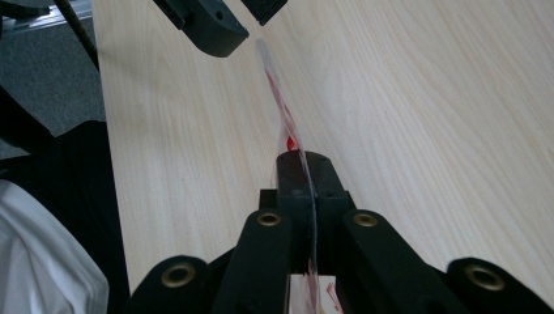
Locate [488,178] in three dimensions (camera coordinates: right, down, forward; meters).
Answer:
(0.207, 0.020, 0.274)

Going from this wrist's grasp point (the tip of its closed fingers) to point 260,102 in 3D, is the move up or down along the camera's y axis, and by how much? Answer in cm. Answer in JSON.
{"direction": "up", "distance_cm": 6.6}

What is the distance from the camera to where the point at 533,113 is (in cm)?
29.2

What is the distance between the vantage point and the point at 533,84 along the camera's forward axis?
30.1 centimetres

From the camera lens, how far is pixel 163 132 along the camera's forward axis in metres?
0.293

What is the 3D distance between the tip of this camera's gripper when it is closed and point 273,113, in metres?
0.193

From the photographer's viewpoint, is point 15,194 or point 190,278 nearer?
point 190,278

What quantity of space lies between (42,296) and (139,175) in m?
0.138

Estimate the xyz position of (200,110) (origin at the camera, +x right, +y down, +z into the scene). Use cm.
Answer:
(-8.0, -5.0, 30.0)

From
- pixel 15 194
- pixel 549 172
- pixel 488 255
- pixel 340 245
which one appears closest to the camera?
pixel 340 245

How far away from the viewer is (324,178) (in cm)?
9.4

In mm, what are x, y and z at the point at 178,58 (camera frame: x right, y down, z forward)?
(-110, -112, 318)

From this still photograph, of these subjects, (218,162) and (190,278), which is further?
(218,162)

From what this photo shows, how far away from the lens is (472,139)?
28.6cm

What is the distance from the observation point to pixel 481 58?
31.1cm

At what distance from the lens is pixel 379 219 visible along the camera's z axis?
7.5cm

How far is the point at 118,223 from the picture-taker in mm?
337

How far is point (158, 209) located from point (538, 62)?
0.431 metres

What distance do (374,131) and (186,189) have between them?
19.7 cm

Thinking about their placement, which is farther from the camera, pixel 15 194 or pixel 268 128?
pixel 15 194

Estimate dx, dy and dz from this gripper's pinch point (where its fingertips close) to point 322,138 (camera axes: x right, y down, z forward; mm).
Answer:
(38, -28, 177)

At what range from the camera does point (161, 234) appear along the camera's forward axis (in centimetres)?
26.5

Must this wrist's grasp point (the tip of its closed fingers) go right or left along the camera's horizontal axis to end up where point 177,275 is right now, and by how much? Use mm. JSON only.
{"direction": "left", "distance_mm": 30}

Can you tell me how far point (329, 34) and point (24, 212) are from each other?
1.290 ft

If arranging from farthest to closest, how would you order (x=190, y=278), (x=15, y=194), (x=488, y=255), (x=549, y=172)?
(x=15, y=194)
(x=549, y=172)
(x=488, y=255)
(x=190, y=278)

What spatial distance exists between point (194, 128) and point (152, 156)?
0.050 m

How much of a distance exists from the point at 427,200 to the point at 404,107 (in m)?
0.098
